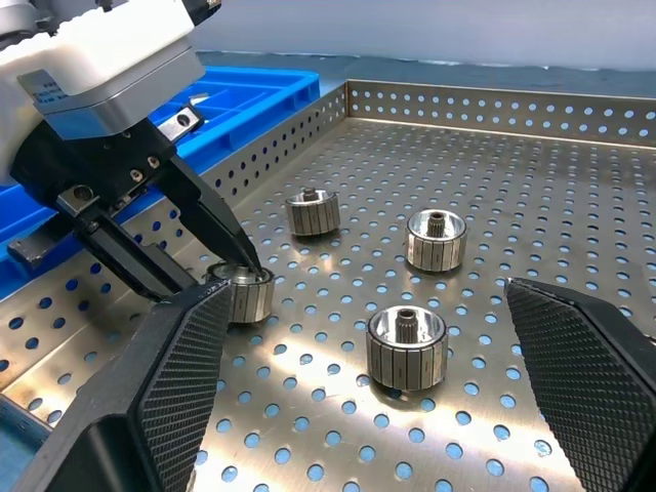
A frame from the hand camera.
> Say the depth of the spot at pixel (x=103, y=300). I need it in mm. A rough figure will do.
254
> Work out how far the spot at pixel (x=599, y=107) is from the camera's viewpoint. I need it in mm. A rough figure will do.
403
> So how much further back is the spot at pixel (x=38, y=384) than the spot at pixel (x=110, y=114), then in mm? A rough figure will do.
88
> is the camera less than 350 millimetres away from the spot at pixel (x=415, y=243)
yep
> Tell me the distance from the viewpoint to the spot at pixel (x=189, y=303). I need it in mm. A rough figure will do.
81
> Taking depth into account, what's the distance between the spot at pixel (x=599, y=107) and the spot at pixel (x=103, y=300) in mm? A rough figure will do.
476
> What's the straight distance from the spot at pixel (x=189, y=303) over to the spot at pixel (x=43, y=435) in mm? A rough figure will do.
183
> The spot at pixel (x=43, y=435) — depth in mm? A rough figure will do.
200
